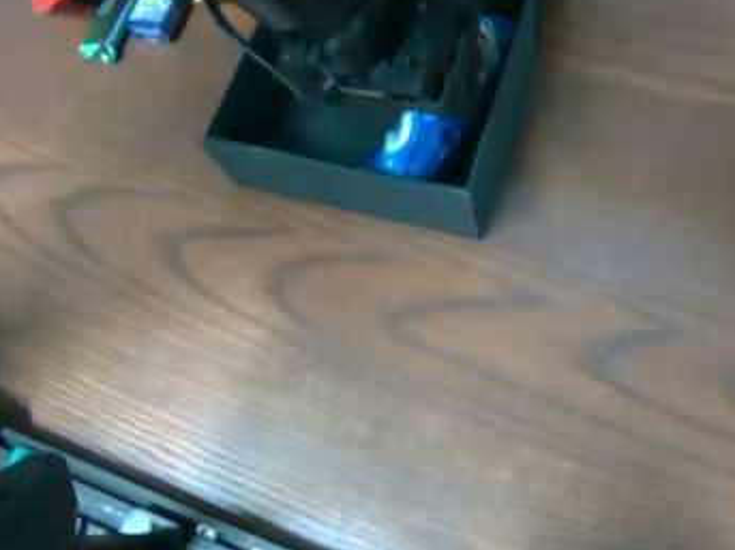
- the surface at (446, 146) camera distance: 47.6 cm
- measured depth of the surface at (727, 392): 43.1 cm
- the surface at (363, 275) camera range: 51.4 cm
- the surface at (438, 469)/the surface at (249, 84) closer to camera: The surface at (438, 469)
